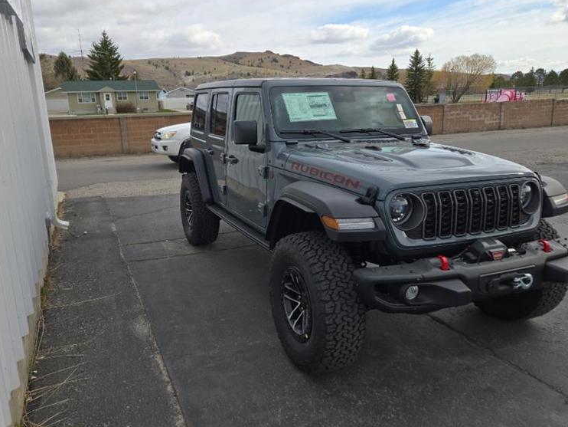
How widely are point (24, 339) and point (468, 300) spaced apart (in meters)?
2.80

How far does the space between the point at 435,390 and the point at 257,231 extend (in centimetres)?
202

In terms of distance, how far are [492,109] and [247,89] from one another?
21804mm

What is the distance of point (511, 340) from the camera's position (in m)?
3.71

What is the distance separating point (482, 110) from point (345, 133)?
21.3m

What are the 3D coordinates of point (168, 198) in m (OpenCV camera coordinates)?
(-2.13, -0.28, 9.13)

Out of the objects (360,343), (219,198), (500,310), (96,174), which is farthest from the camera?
(96,174)

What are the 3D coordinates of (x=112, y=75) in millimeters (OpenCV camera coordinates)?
(-26263, -21163, 75691)

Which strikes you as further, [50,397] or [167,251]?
[167,251]

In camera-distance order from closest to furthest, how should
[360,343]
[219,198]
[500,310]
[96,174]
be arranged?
[360,343]
[500,310]
[219,198]
[96,174]

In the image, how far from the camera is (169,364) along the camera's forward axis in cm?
342

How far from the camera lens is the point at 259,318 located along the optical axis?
4125 mm

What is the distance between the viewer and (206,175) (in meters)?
5.62

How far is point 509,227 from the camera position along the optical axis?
332cm

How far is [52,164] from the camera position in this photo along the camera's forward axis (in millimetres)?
7388

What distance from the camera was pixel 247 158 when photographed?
14.8 ft

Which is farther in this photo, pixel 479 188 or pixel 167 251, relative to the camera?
pixel 167 251

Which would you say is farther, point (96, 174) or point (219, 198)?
point (96, 174)

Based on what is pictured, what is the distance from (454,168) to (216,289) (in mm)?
2523

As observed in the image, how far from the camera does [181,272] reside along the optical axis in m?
5.23

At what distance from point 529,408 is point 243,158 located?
2.99 m

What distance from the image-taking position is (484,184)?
322 cm

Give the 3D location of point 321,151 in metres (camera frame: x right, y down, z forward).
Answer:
(0.29, -0.48, 3.83)
